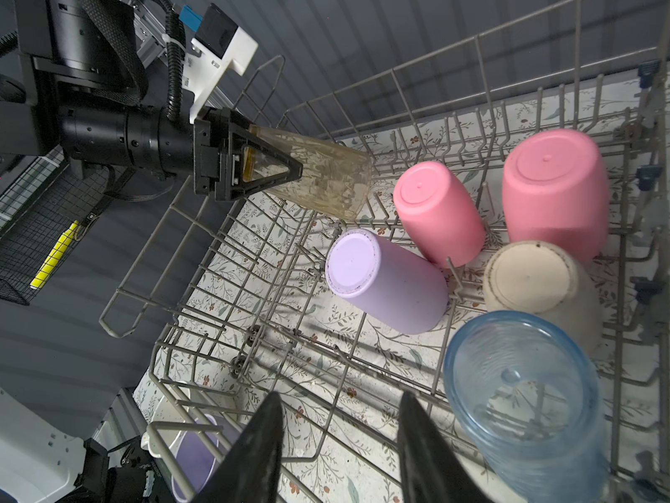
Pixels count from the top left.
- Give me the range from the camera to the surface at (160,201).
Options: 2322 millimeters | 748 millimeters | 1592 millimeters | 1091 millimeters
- 748 millimeters
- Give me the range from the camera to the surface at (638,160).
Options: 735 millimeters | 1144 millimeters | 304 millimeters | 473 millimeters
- 304 millimeters
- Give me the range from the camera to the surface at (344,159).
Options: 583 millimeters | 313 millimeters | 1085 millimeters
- 313 millimeters
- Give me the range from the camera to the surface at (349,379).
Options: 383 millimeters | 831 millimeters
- 383 millimeters
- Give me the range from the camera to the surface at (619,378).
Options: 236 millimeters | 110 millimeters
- 236 millimeters
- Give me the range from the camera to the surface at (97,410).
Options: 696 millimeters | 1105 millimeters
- 696 millimeters
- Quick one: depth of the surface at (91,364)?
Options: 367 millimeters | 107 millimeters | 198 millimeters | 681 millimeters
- 681 millimeters
